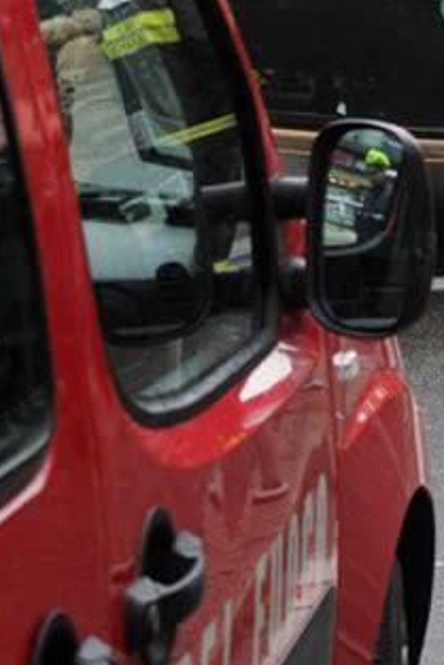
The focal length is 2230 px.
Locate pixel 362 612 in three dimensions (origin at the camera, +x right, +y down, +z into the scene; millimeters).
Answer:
(196, 390, 3128)

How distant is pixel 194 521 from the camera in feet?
7.55

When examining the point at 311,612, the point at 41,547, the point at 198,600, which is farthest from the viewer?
the point at 311,612

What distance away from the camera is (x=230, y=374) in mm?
2584

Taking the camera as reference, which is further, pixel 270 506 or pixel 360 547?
pixel 360 547

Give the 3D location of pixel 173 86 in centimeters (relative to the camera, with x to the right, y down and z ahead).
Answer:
(-6, -29, 264)

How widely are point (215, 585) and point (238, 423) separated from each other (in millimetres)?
218

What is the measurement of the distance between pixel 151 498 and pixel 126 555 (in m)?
0.10

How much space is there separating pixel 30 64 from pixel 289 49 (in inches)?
228

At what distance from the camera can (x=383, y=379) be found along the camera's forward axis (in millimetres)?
3364

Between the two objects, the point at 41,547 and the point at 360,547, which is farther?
the point at 360,547

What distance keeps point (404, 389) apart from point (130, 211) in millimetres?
1139

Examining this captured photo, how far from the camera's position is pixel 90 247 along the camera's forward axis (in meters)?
2.22

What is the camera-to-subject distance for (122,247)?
2358mm

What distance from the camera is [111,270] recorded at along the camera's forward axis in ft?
7.50

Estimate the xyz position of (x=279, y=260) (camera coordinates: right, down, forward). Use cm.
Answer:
(7, -9, 284)

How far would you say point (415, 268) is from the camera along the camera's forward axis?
107 inches

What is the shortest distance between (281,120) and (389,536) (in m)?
4.74

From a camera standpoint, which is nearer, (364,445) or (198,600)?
(198,600)

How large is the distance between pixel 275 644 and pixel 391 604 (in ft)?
2.28

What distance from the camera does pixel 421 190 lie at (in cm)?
272

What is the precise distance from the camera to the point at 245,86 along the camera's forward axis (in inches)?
110

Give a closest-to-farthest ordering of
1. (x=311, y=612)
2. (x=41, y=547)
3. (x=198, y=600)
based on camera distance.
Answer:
(x=41, y=547) < (x=198, y=600) < (x=311, y=612)
